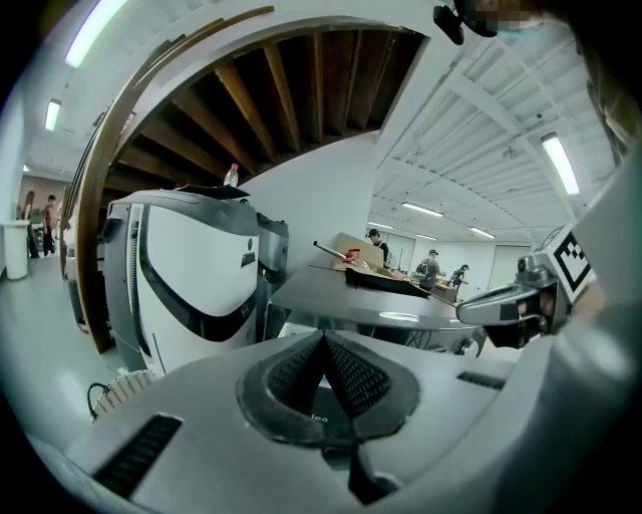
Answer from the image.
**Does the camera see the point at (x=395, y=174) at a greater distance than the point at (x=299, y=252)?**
Yes

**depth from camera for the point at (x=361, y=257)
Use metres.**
About 1.56m

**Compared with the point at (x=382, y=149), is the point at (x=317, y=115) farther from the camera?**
No

